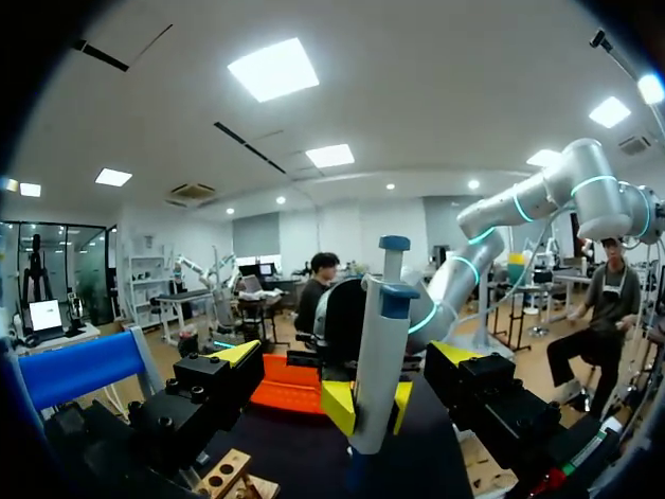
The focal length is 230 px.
Camera distance of point <261, 167>? Approx. 10.6 feet.
Camera distance of point <382, 229>? Approx. 17.1 feet.
Camera distance of point <388, 409>? Approx. 0.3 feet.
Camera distance of point <336, 445>? Approx. 1.0 feet.
Camera distance of point <417, 334>? Approx. 1.1 feet.
Camera distance of point <465, 176>? Approx. 11.7 feet.
From this vantage point, how far off is point <302, 325>? Approx. 6.3 feet.
